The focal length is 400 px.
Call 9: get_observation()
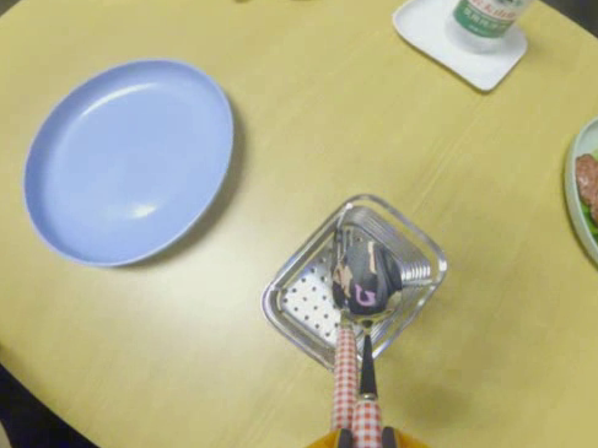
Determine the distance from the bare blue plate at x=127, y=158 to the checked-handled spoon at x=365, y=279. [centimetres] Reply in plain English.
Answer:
The real-world distance between the bare blue plate at x=127, y=158 and the checked-handled spoon at x=365, y=279 is approximately 27.3 centimeters.
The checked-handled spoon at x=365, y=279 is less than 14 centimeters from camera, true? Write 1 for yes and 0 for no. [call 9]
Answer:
0
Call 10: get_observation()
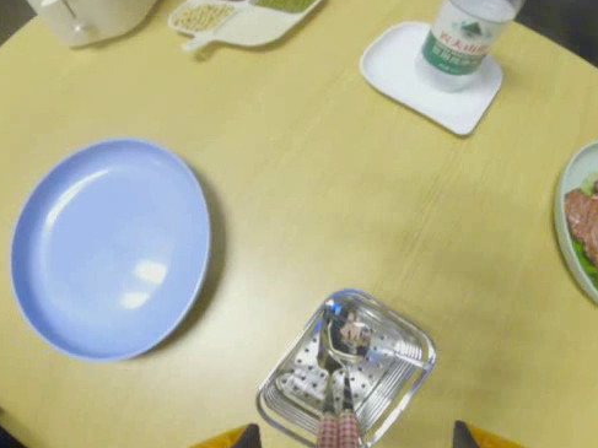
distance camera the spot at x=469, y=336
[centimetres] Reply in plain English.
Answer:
The distance from the camera to the spot at x=469, y=336 is 30.7 centimeters.
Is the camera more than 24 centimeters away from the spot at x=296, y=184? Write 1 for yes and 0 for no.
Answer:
1
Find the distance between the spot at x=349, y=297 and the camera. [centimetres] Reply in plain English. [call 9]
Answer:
The spot at x=349, y=297 is at a depth of 21.0 centimeters.
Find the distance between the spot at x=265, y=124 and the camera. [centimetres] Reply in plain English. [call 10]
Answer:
From where the picture was taken, the spot at x=265, y=124 is about 37.6 centimeters away.
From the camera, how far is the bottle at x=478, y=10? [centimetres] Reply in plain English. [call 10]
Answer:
The distance from the camera to the bottle at x=478, y=10 is 24.8 centimeters.
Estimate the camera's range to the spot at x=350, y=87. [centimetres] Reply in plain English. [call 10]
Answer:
The z-distance from the camera to the spot at x=350, y=87 is 38.1 centimeters.
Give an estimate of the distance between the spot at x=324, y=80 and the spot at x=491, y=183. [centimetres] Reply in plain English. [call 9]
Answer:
The segment joining the spot at x=324, y=80 and the spot at x=491, y=183 has a length of 19.5 centimeters.
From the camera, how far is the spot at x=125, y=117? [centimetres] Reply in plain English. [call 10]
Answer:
Looking through the camera, the spot at x=125, y=117 is about 39.6 centimeters away.
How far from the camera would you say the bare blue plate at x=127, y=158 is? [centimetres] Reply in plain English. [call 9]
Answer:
The bare blue plate at x=127, y=158 lies at roughly 35.9 centimeters from the camera.
